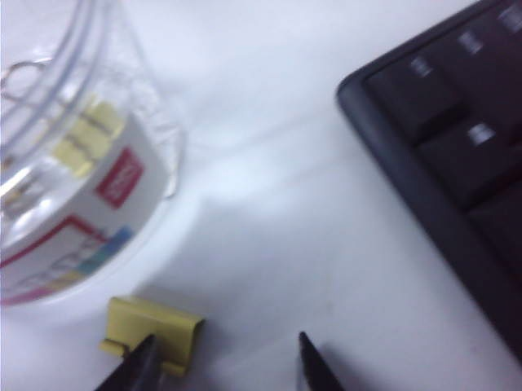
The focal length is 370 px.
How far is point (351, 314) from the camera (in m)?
0.11
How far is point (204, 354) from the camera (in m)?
0.11
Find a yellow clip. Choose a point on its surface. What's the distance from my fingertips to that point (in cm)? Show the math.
Where the fingertips would meet: at (231, 338), depth ≈ 9.6 cm
Yellow clip: at (136, 318), depth ≈ 10.4 cm
Ahead = object depth − fingertip depth = 10.4 − 9.6 = 0.8 cm
Right of the fingertips ≈ -2.7 cm
Down from the fingertips ≈ -0.3 cm
Straight-line distance = √(ahead² + right² + down²) = √(0.8² + (-2.7)² + (-0.3)²) = 2.8 cm
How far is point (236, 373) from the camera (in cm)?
10.5
